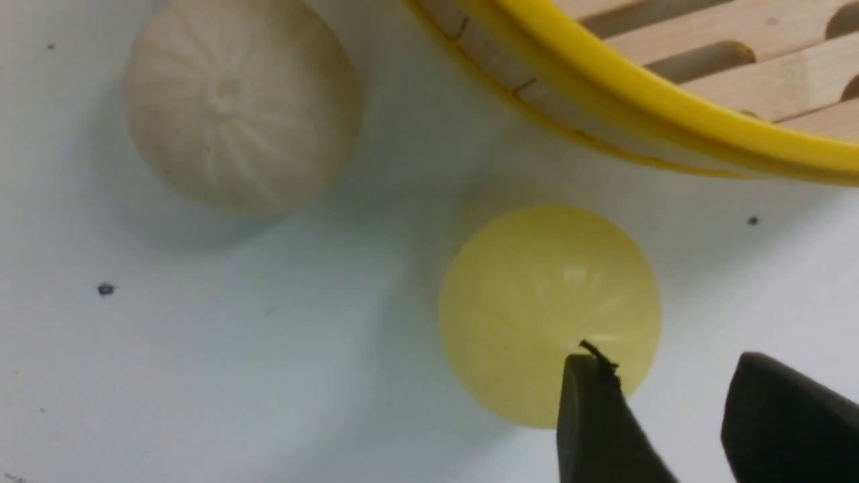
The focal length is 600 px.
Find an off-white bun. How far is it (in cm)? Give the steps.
Location: (243, 91)
Edge pixels: (127, 108), (361, 108)
Span in the image = 361 - 127 = 234 px
True span ≈ 4.9 cm
Depth = focal length · true span / span in the image = 600 · 4.9 / 234 = 12.6 cm
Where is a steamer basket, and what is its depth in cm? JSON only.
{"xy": [678, 125], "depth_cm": 10.2}
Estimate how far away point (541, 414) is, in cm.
14.6
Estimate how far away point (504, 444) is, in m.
0.176
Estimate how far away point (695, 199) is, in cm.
16.8
